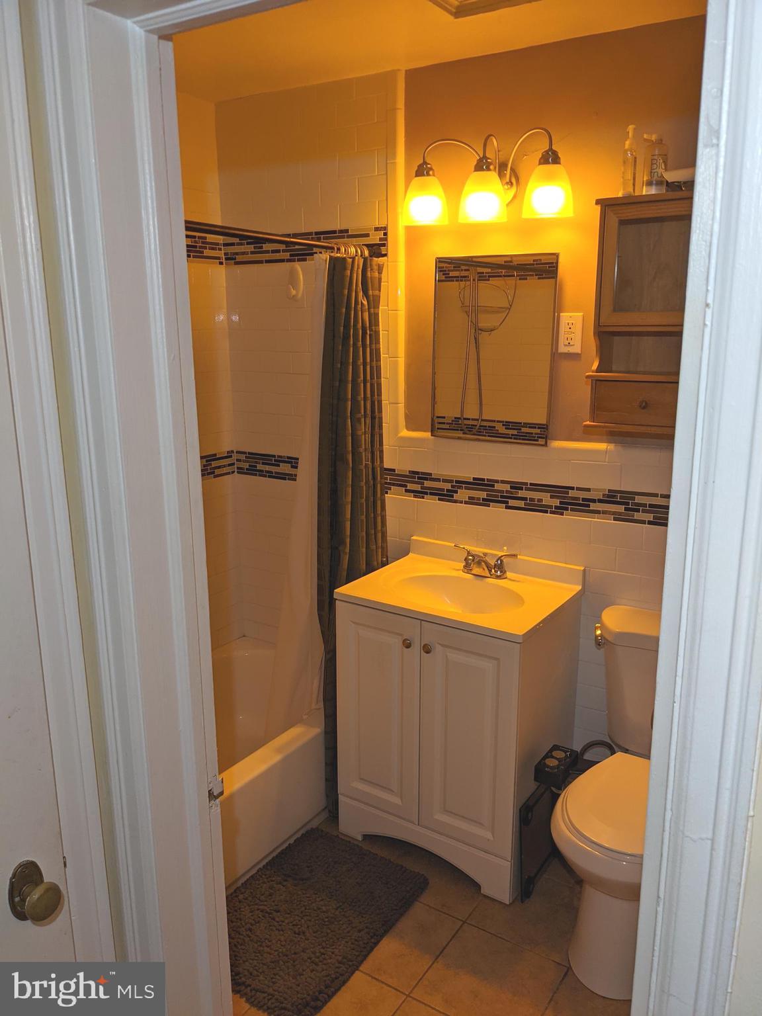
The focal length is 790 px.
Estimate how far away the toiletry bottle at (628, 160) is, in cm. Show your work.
Edges: (631, 124), (627, 196)
Real size ≈ 18.7 cm
Size in the image = √((631 - 627)² + (196 - 124)²) = 72 px
Depth = focal length × real size / size in the image = 790 × 18.7 / 72 = 205.2 cm
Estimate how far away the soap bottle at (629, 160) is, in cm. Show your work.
Edges: (632, 124), (627, 196)
Real size ≈ 18.8 cm
Size in the image = √((632 - 627)² + (196 - 124)²) = 72 px
Depth = focal length × real size / size in the image = 790 × 18.8 / 72 = 206.3 cm
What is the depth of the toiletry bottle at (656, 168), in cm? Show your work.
Edges: (655, 135), (654, 194)
Real size ≈ 15.4 cm
Size in the image = √((655 - 654)² + (194 - 135)²) = 59 px
Depth = focal length × real size / size in the image = 790 × 15.4 / 59 = 206.2 cm
